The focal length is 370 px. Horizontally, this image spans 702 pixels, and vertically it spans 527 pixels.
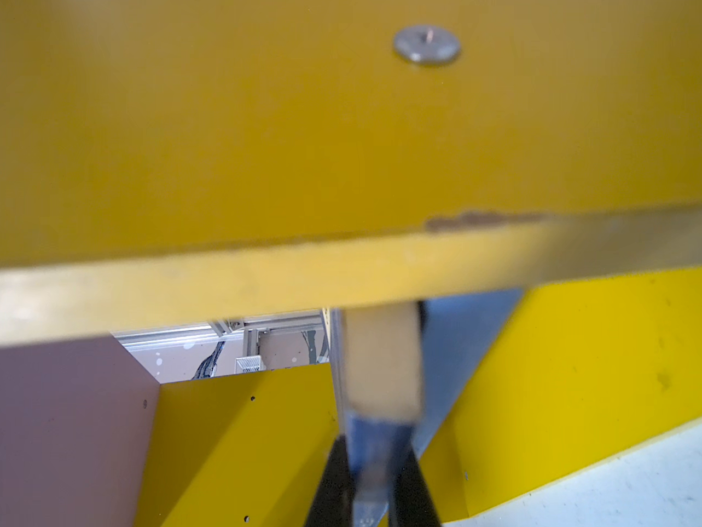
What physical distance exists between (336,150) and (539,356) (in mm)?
267

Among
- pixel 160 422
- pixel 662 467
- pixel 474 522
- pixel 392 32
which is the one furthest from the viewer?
pixel 160 422

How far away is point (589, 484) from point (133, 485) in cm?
47.0

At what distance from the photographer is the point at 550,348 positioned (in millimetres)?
246

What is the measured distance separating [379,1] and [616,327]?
0.193m

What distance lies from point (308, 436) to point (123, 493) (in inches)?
8.09

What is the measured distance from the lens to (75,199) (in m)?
0.038

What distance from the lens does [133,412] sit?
463mm

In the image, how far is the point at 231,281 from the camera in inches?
1.49

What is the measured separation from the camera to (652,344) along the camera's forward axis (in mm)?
163

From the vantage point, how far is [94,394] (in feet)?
1.281

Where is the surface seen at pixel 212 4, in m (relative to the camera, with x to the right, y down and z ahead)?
(-0.024, -0.042, 0.062)

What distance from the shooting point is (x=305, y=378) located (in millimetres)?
541

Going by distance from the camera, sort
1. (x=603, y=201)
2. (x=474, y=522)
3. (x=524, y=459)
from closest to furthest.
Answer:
(x=603, y=201), (x=524, y=459), (x=474, y=522)

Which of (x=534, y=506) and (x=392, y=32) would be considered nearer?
(x=392, y=32)

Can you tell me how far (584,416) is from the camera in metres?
0.219

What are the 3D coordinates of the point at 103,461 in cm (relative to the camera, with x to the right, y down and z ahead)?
(-24.9, 18.6, 40.1)

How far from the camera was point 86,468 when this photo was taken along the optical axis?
0.374 metres

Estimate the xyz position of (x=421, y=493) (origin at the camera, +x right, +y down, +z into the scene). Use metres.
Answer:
(0.014, 0.042, 0.074)

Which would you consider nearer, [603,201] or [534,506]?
[603,201]

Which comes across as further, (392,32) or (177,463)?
(177,463)

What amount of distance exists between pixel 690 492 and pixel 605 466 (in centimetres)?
5.7

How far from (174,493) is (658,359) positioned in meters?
0.508
